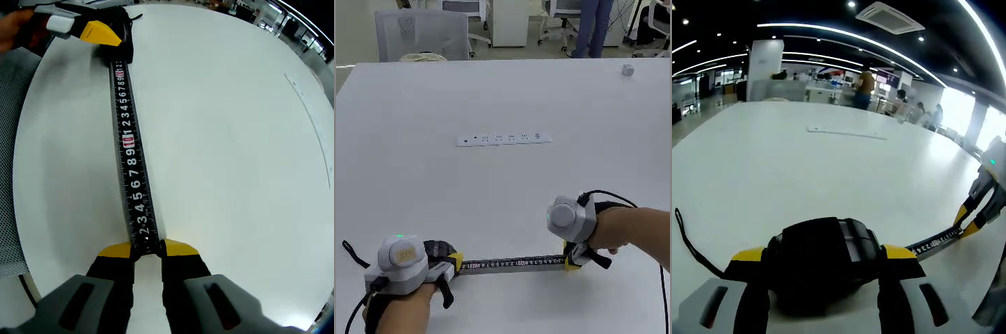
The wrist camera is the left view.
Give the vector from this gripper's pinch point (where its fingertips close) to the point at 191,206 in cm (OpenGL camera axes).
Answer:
(3.5, 2.9, -1.2)

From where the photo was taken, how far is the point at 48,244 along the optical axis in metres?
0.106

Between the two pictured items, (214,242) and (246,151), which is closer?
(214,242)

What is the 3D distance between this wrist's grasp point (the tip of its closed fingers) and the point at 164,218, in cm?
2.2

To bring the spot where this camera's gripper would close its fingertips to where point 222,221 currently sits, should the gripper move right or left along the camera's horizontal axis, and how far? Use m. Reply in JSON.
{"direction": "right", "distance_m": 0.069}

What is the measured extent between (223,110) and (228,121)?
17 mm

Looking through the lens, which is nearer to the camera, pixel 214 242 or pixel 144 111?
pixel 214 242

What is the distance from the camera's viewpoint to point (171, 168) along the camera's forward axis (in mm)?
141

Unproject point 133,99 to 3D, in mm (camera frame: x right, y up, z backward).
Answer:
(-33, 70, -139)

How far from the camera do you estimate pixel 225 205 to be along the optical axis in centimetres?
13.9

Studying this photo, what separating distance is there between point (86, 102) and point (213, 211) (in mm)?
189

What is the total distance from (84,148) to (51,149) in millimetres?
47

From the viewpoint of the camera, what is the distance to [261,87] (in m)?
0.194

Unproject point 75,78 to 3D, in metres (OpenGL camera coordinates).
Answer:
(-0.128, 0.132, -0.156)

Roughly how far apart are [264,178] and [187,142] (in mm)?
105

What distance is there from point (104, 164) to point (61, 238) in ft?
0.311

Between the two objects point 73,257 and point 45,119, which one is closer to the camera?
point 73,257

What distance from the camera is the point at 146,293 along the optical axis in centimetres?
10.9

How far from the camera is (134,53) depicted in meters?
0.178

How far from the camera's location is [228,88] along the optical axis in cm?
17.7

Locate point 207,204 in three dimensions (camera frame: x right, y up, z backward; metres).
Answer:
(0.040, -0.036, -0.138)

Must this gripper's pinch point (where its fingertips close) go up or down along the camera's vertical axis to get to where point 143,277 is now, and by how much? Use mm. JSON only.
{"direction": "down", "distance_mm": 42}

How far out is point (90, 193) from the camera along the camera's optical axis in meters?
0.126

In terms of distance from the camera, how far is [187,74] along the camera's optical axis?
17.4 centimetres

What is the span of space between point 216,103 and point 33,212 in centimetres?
25.9
